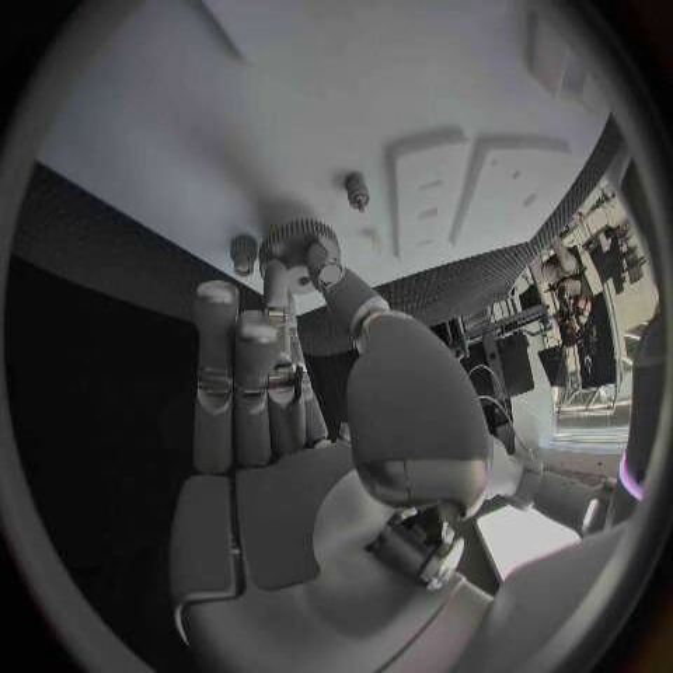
Q: Say whether pixel (x=429, y=194) sits closer to the lens than pixel (x=216, y=171) does. (Y/N)
A: N
Q: Which is the closer of the two, pixel (x=491, y=229) or pixel (x=335, y=153)? Reply in plain English.
A: pixel (x=335, y=153)
Q: How far off is pixel (x=491, y=229) from pixel (x=324, y=149)? Reply in plain English.
A: Somewhere around 7.7 inches.
Q: Pixel (x=216, y=171) is how far from pixel (x=240, y=202)? Reply in plain English.
A: 1.0 inches
Q: Based on this photo, what's the distance between pixel (x=492, y=230) and pixel (x=335, y=153)? Reply in plain English.
A: My estimate is 7.6 inches.
